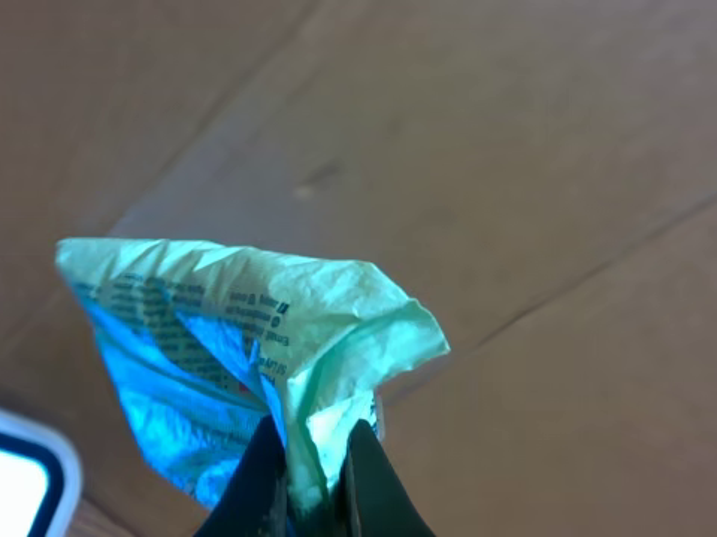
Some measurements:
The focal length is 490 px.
How far is point <269, 178> from point <2, 64>, in mm? Reply in plain English.
About 118 millimetres apart.
Depth check: is point <87, 460> in front of point <523, 391> from the camera's point of view? Answer yes or no.
no
Need the closer of point <306, 487> and point <602, 278> to the camera. Reply in plain English.
Point <306, 487> is nearer.
